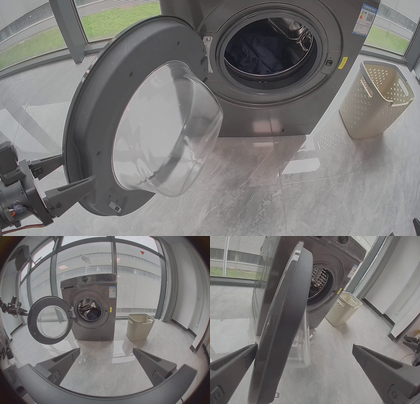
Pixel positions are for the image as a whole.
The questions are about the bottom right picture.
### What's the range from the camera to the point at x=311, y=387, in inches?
25.3 in

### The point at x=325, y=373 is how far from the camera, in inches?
30.3 in

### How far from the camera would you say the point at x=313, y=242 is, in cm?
34.2 cm

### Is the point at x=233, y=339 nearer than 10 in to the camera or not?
no

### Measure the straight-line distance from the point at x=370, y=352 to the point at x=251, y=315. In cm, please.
90.7 cm

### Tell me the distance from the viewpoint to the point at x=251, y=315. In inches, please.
30.4 in

